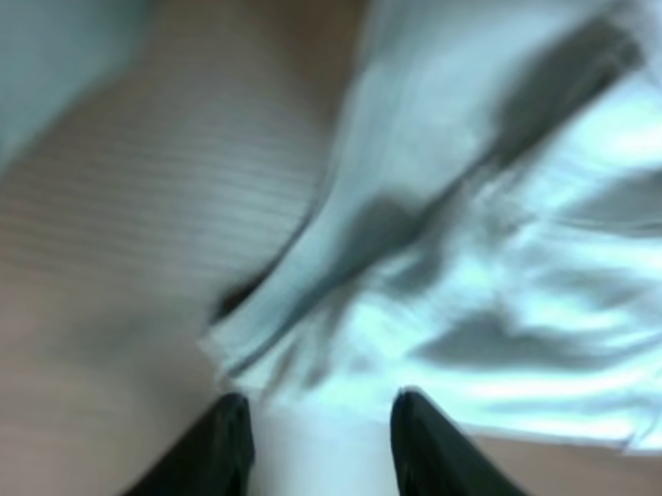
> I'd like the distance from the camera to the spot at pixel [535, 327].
19.1 cm
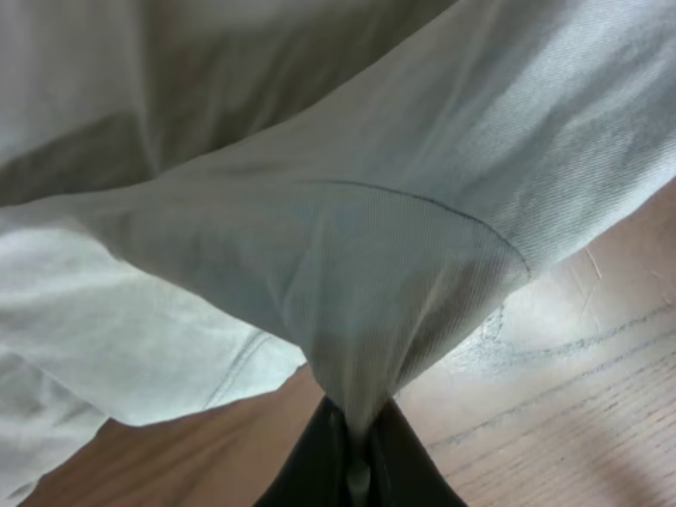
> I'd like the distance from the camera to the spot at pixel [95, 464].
21.6 cm
